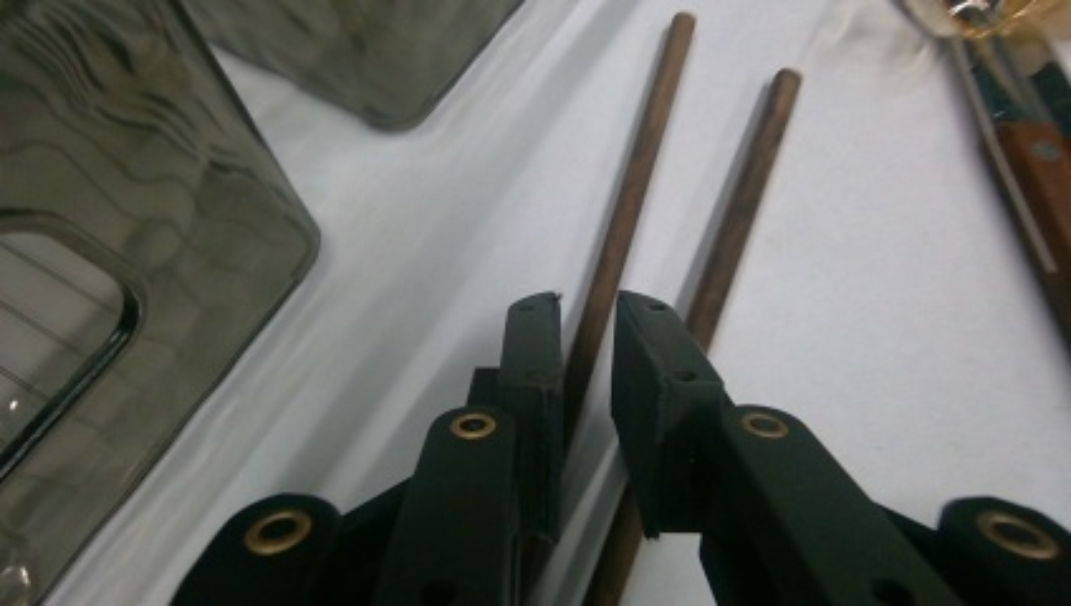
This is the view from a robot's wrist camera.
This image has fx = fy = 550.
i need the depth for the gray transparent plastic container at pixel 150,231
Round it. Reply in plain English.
Seen from the camera, the gray transparent plastic container at pixel 150,231 lies at a depth of 0.08 meters.
